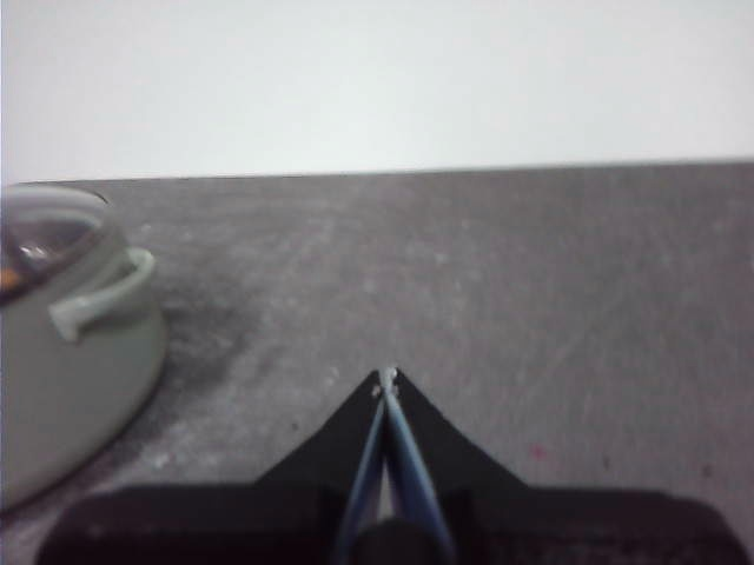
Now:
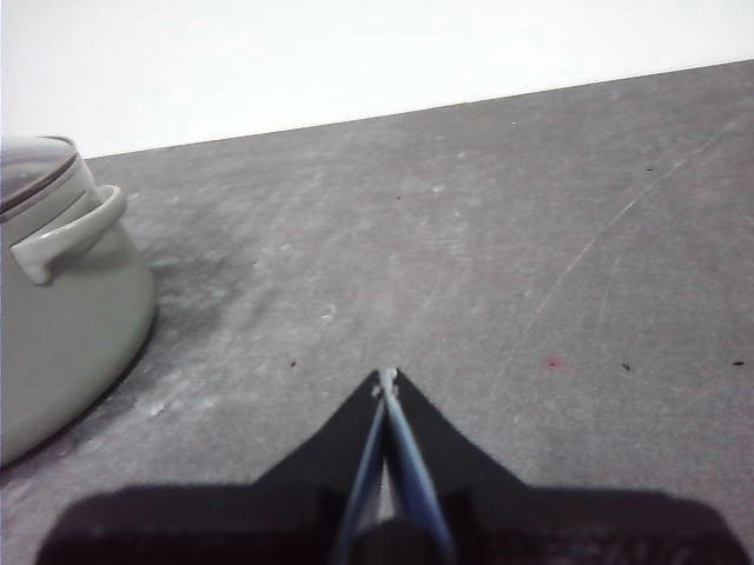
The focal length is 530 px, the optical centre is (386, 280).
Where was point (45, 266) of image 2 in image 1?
[78, 328]
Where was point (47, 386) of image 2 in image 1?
[64, 435]
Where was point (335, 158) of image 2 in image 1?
[344, 212]
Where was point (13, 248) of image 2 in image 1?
[51, 309]
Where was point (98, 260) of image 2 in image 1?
[123, 316]
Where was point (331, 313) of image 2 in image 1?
[333, 377]
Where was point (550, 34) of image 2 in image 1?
[556, 115]
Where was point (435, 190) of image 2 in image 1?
[438, 258]
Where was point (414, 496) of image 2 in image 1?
on the gripper
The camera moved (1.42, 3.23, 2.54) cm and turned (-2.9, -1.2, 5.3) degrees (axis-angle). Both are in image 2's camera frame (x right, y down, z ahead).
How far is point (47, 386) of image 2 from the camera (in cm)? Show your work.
In image 1: (64, 435)
Lens distortion: small
With the camera's turn undone = (64, 435) rotated by (2.9, 1.2, -5.3) degrees = (98, 432)
Shift in x = 98 - 47 = 51 px
Pixels from centre = 98 - 386 = -288 px
Depth = (focal length * move right - pixels from centre * move ahead) / shift = (530 * 1.42 - (-288) * 2.54) / 51 = (752.6 - (-731.52)) / 51 = 1484.12 / 51 = 29.1 cm
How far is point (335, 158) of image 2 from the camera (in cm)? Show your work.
In image 1: (344, 212)
Lens distortion: small
With the camera's turn undone = (344, 212) rotated by (2.9, 1.2, -5.3) degrees = (347, 188)
Shift in y = 188 - 158 = 30 px
Pixels from centre = 188 - 280 = -92 px
Depth = (focal length * move down - pixels from centre * move ahead) / shift = (530 * 3.23 - (-92) * 2.54) / 30 = (1711.9 - (-233.68)) / 30 = 1945.58 / 30 = 64.9 cm
